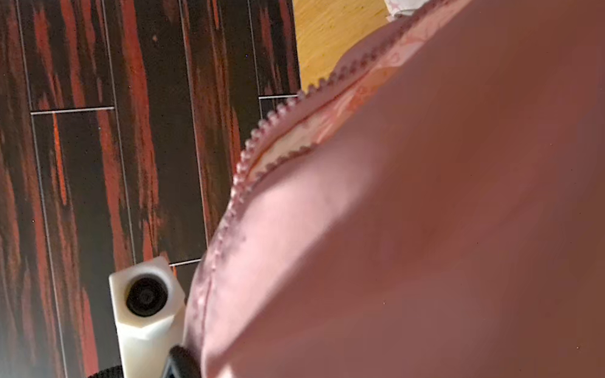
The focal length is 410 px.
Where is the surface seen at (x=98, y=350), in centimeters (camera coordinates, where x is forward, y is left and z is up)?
(54.8, 29.7, -22.0)

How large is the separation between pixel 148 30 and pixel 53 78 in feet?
0.50

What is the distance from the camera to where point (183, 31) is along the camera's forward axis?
0.60 metres

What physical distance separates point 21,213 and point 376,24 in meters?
0.50

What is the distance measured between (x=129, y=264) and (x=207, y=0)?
1.301 feet

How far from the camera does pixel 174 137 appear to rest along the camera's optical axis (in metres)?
0.60

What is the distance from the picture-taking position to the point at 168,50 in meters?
0.59

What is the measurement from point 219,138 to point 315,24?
0.21m

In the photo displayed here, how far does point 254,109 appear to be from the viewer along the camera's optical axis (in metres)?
0.65

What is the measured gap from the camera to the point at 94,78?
1.785 ft

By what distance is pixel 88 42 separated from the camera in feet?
1.77

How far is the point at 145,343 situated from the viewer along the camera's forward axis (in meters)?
0.19

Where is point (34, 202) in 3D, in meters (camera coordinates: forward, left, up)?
(0.509, 0.371, -0.018)

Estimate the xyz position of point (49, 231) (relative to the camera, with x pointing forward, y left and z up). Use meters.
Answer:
(0.518, 0.354, -0.056)

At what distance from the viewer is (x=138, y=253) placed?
57.3cm

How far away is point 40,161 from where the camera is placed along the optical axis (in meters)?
0.51

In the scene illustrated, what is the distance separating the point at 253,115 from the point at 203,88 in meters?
0.09

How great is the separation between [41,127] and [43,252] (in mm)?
163
